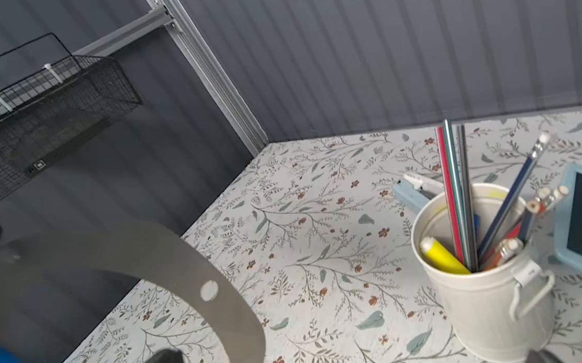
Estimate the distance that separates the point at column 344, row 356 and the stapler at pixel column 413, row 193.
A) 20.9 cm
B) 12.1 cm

A

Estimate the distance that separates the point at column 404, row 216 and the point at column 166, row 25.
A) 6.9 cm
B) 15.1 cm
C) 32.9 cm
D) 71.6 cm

D

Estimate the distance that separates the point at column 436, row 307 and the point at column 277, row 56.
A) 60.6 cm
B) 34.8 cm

A

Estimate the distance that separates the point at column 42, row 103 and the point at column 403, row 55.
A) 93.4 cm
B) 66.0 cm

B

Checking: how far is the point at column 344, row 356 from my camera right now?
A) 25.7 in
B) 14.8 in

B

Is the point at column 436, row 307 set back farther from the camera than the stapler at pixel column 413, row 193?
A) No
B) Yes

A

